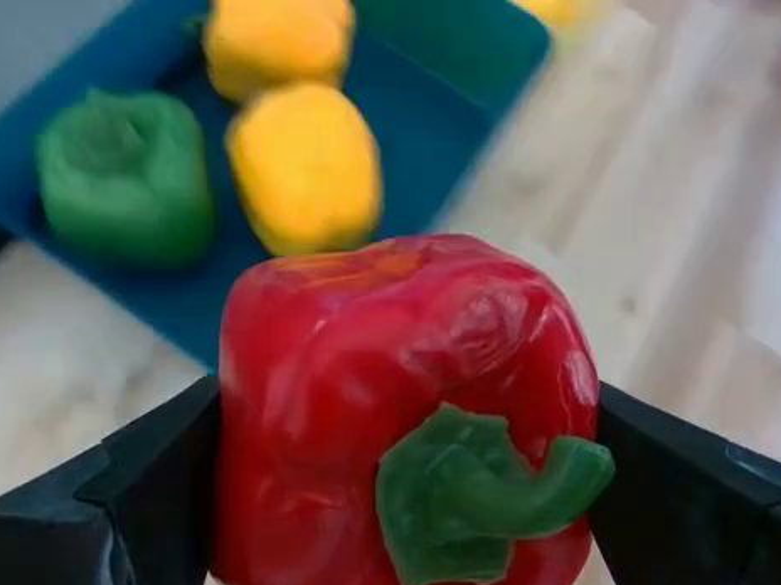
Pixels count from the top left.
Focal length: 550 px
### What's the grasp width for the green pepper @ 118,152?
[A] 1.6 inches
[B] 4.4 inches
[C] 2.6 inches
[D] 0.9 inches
[C]

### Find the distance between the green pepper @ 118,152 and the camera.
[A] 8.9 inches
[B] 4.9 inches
[A]

